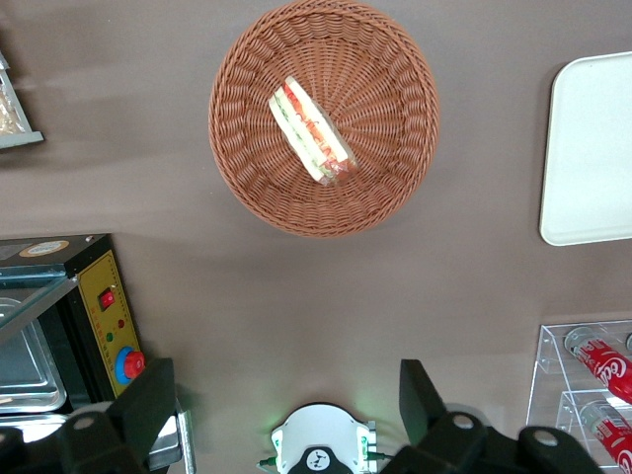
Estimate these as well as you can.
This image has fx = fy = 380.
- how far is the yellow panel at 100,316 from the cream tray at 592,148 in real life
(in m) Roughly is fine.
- 0.75 m
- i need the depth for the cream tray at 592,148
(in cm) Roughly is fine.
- 54 cm
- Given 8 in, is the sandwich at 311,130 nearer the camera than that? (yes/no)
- No
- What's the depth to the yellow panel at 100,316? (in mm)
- 550 mm
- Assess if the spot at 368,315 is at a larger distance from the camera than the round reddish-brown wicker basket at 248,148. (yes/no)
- Yes
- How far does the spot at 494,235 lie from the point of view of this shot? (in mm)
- 594 mm
